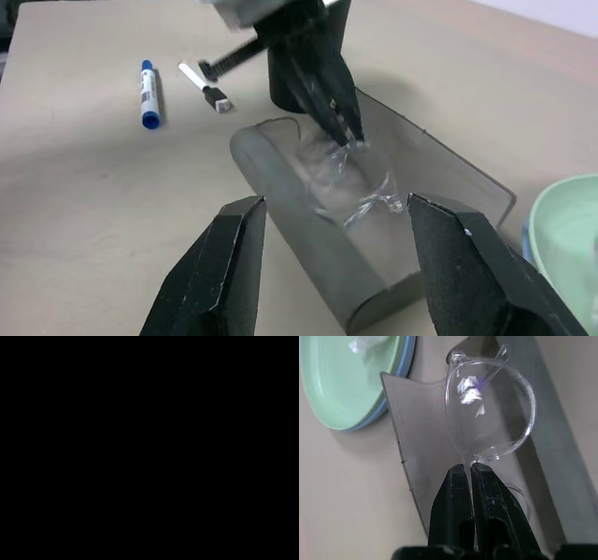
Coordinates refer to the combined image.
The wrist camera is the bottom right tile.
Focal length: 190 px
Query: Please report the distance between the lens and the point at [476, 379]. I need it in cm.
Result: 12.1 centimeters
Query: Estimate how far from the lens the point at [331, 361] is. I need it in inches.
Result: 9.9 inches
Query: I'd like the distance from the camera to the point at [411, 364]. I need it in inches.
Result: 7.3 inches
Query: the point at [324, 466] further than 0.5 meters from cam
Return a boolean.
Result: false
